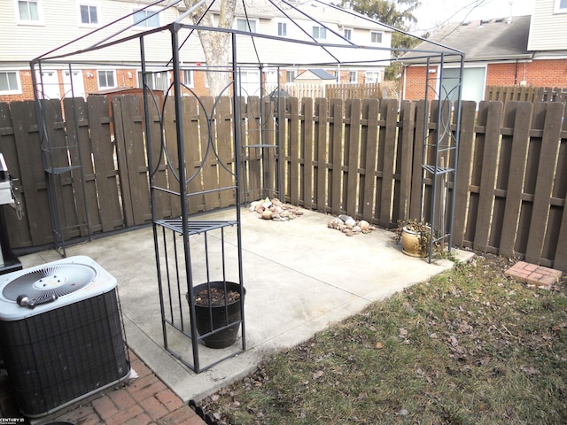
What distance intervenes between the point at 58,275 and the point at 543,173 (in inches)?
180

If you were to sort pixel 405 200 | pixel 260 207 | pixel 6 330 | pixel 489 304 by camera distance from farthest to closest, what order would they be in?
pixel 260 207
pixel 405 200
pixel 489 304
pixel 6 330

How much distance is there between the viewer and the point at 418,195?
569 cm

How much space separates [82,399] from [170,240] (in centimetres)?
312

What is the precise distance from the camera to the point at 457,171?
5219 millimetres

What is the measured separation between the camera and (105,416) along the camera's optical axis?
2.70m

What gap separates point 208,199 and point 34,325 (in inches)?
181

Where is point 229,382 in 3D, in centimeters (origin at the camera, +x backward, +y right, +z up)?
(-304, -37, -117)

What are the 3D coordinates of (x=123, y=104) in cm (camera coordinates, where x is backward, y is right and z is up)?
(-591, -214, 144)

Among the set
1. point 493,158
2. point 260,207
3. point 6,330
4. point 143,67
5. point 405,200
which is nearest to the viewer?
point 6,330

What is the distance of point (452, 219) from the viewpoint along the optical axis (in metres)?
5.20

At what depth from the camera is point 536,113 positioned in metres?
4.61

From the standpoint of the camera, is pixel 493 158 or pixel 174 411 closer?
pixel 174 411

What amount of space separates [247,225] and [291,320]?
2881 mm

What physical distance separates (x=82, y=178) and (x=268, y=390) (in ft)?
13.1

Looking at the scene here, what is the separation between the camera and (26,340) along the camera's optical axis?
8.31 ft

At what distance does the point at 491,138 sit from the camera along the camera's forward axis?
4926 millimetres

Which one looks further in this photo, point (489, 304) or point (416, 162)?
point (416, 162)

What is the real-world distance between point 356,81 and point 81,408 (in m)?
29.2

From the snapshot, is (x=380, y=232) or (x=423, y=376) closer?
(x=423, y=376)

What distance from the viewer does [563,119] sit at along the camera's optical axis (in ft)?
14.6

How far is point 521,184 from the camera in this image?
4789 millimetres

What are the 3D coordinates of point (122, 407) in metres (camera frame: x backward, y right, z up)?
(-2.78, -1.01, -1.23)
